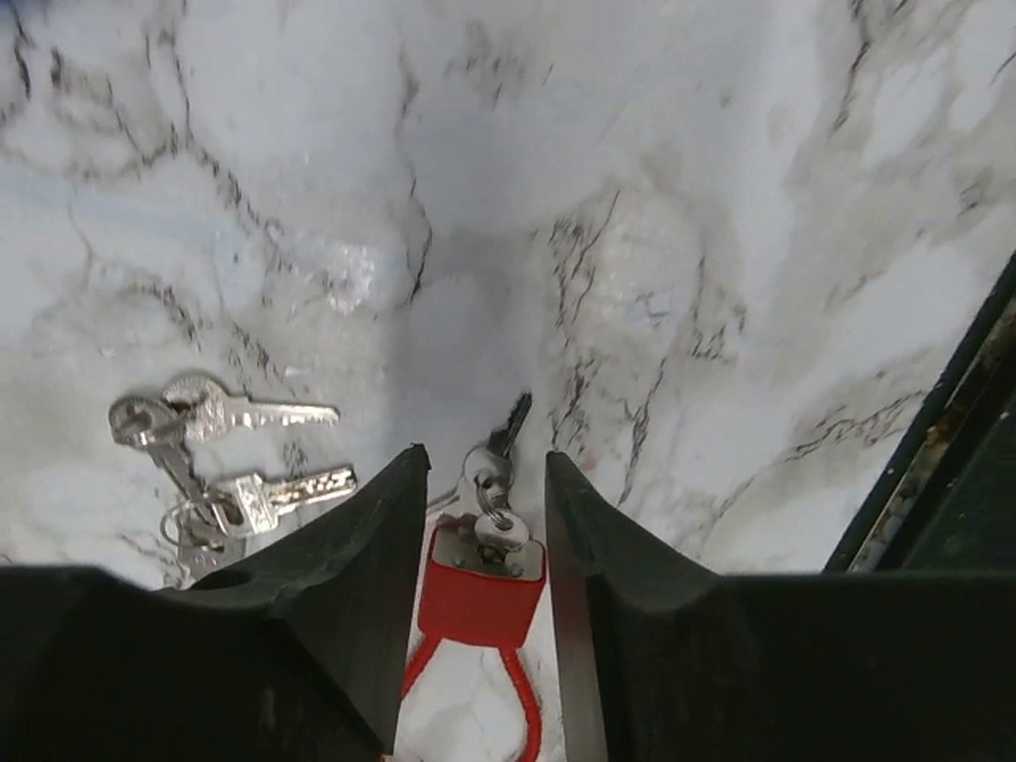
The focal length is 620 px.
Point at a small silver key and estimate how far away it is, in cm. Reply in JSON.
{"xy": [248, 504], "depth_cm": 17.7}
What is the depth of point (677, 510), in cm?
18.9
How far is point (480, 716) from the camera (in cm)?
22.6
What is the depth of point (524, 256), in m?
0.151
